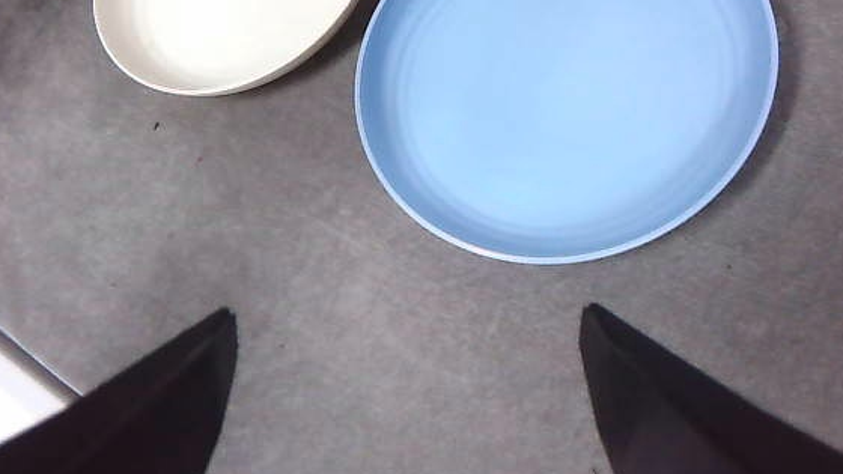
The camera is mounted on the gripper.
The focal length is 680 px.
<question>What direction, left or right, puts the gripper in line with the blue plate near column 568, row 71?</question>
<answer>I'm going with right.</answer>
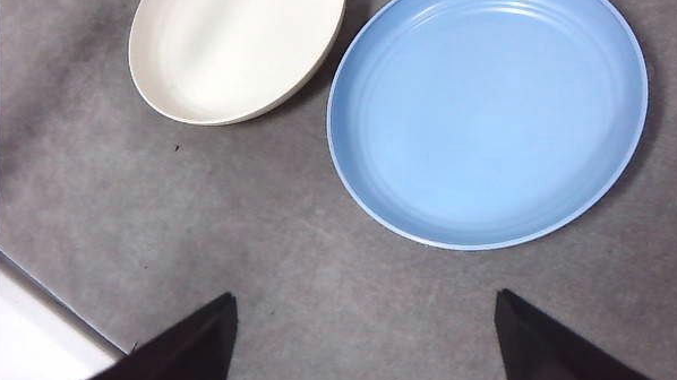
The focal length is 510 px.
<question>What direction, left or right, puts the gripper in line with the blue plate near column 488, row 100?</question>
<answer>I'm going with right.</answer>
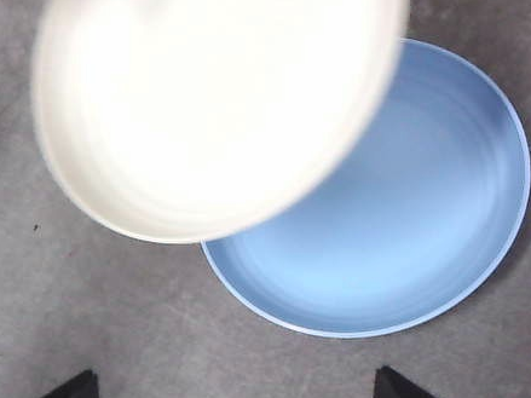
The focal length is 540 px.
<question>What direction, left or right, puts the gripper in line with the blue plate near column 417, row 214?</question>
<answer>I'm going with right.</answer>
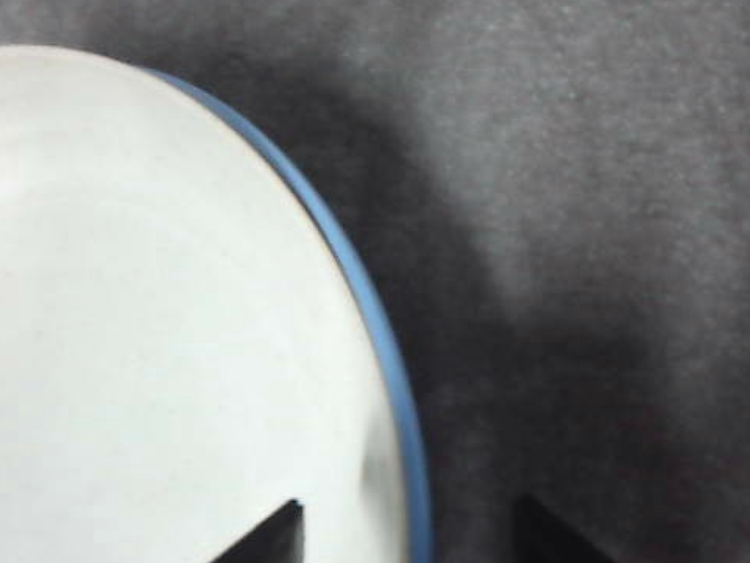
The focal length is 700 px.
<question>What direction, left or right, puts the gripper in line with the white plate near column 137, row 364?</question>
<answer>I'm going with left.</answer>
